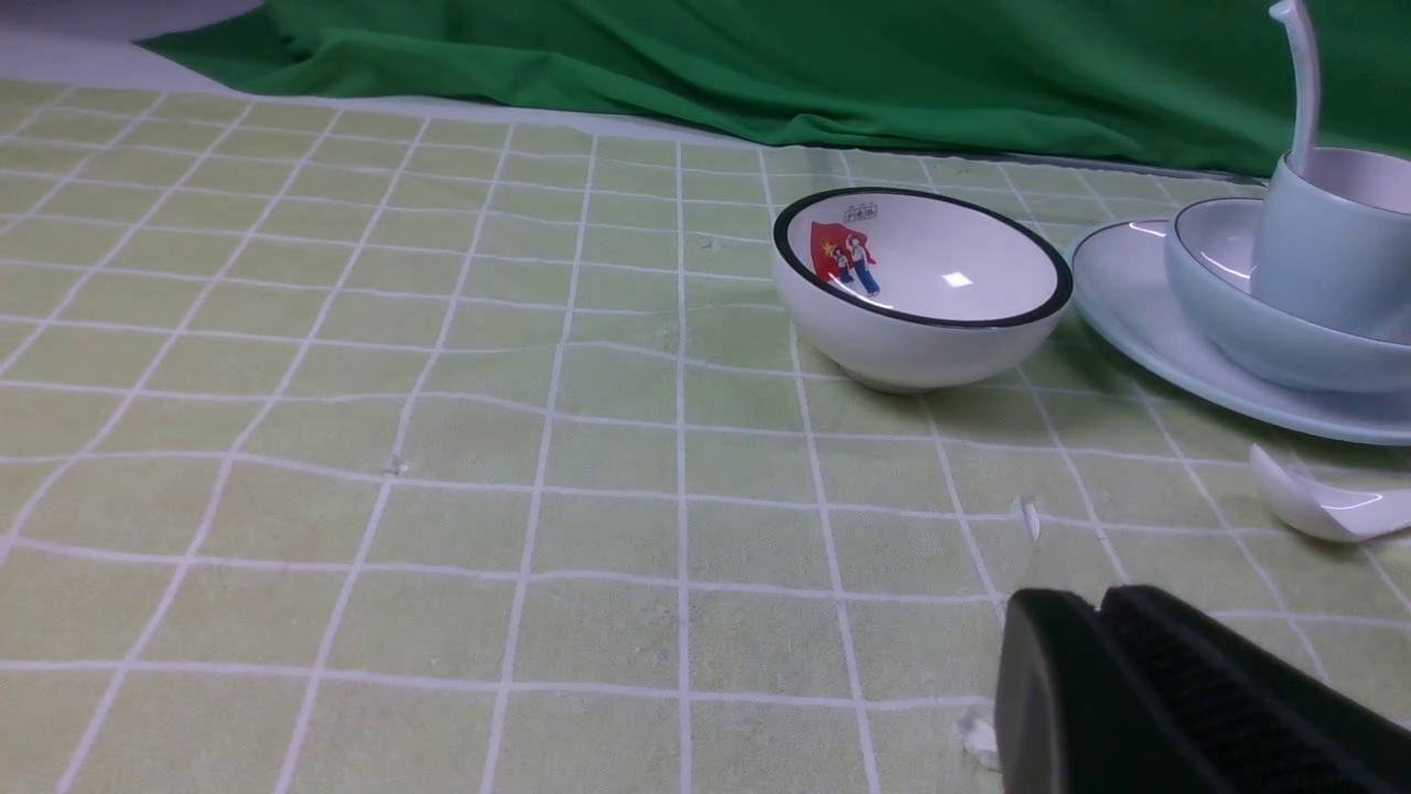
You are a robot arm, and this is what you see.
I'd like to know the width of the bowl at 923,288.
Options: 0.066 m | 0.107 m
0.107 m
